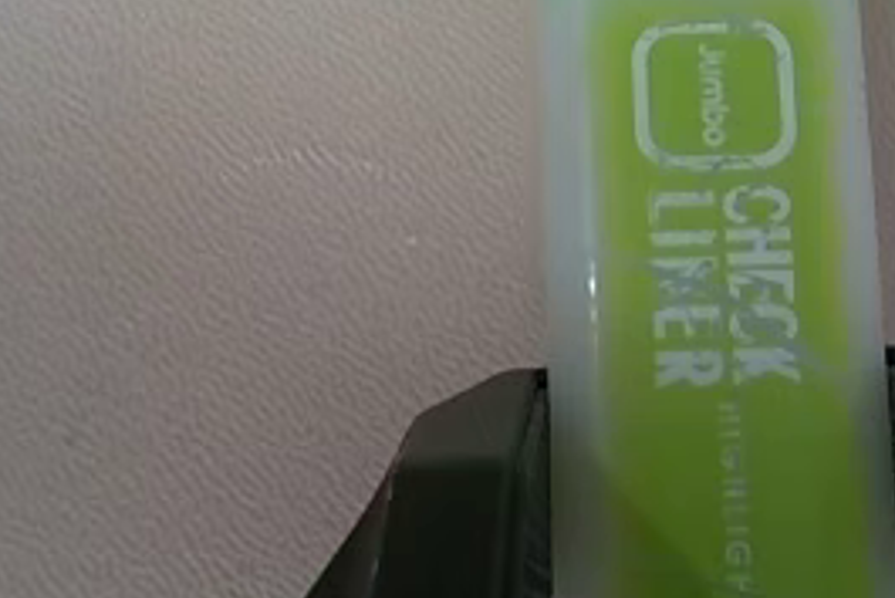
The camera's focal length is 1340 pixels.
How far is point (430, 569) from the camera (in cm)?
6.9
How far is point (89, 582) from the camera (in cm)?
10.0
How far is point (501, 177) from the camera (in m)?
0.109
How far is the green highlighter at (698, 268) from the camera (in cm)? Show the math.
True size ≈ 2.2 cm
Opposite edges: (549, 273), (876, 264)
Size in pixels = √((876 − 549)² + (273 − 264)²) = 327 px
Depth = focal length × true size ÷ size in pixels = 1340 × 2.2 ÷ 327 = 9.0 cm
